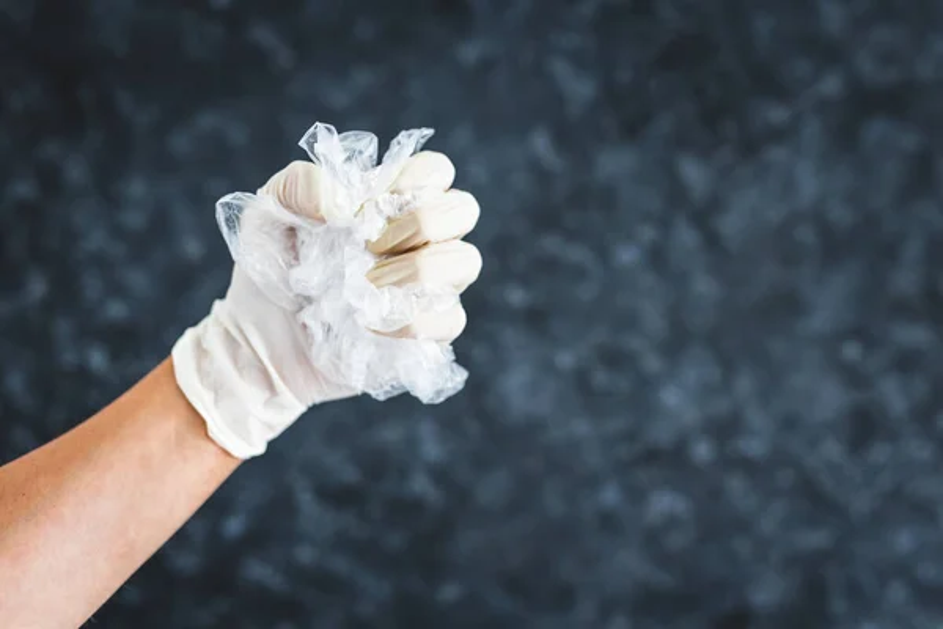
I need the width of the white latex glove at pixel x=271, y=334. (Unit: cm) A rough figure will do.
9 cm wide.
Tell me the distance from the viewpoint to the white latex glove at pixel x=271, y=334. (Unit: cm) A rough figure will do.
Close to 80 cm.
Guess how far the glove cuff at pixel x=231, y=386 is from the lens. (Unit: cm) A rough figure will do.
It's 78 cm away.
How far from the camera would you say the transparent plastic film at pixel x=343, y=268 is, in cm? A rough figure will do.
Roughly 75 cm.
